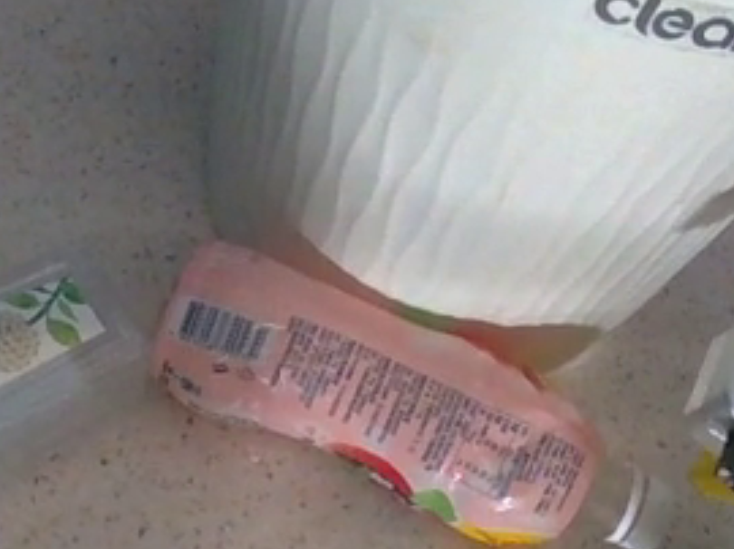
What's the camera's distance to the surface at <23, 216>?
Approx. 45.6 cm
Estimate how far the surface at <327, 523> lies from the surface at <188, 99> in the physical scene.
Approx. 22.1 cm
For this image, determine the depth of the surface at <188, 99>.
Approx. 51.7 cm
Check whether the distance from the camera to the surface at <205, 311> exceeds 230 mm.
Yes
